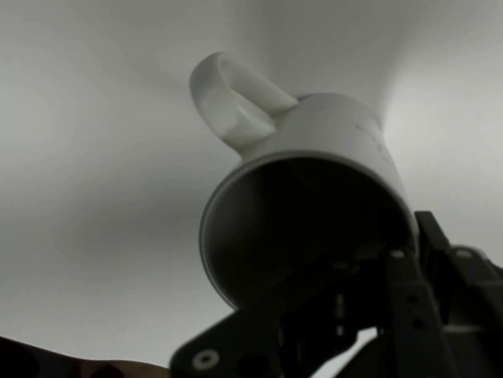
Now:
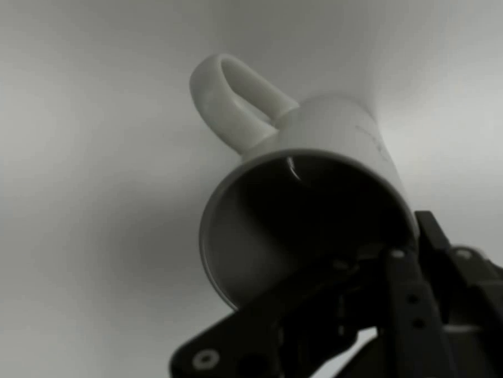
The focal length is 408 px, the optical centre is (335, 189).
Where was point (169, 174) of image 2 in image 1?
[167, 167]
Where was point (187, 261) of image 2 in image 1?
[170, 239]
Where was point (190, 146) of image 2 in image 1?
[192, 149]
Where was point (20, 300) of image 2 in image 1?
[8, 236]
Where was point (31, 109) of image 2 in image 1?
[41, 81]
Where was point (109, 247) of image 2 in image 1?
[99, 213]
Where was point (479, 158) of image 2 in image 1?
[454, 219]
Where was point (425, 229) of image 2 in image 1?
on the gripper
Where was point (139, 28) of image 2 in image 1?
[163, 35]
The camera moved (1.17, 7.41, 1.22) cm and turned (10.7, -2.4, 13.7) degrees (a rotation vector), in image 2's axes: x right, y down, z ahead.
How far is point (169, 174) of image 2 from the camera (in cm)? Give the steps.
Same point in image 1: (167, 167)
Lens distortion: small
With the camera's turn undone = (167, 167) rotated by (-10.7, 2.4, -13.7) degrees = (193, 281)
Parallax in y = 281 - 174 = 107 px
Pixels from centre = 281 - 189 = 92 px
Depth = (focal length * move down - pixels from centre * move ahead) / parallax = (408 * 7.41 - 92 * 1.22) / 107 = (3023.28 - 112.24) / 107 = 2911.04 / 107 = 27.2 cm
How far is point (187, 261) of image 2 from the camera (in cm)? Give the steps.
Same point in image 1: (170, 239)
Lens distortion: small
With the camera's turn undone = (170, 239) rotated by (-10.7, 2.4, -13.7) degrees = (208, 355)
Parallax in y = 355 - 261 = 94 px
Pixels from centre = 355 - 189 = 166 px
Depth = (focal length * move down - pixels from centre * move ahead) / parallax = (408 * 7.41 - 166 * 1.22) / 94 = (3023.28 - 202.52) / 94 = 2820.76 / 94 = 30.0 cm
